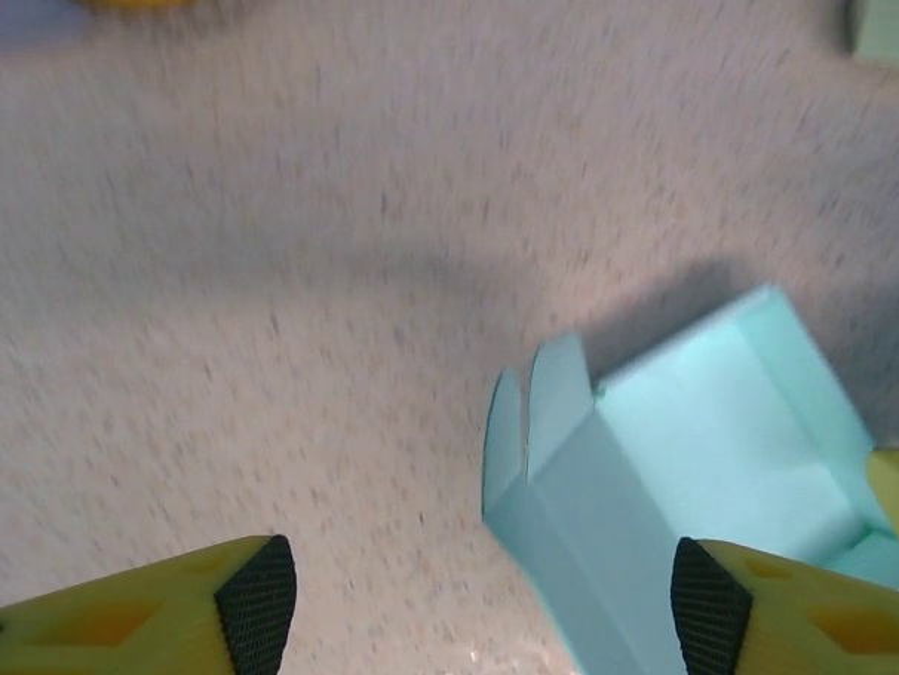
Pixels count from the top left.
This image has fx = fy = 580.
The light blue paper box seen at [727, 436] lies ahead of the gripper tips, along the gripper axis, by nineteen centimetres.
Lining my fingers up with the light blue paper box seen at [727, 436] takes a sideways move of thirteen centimetres to the right.
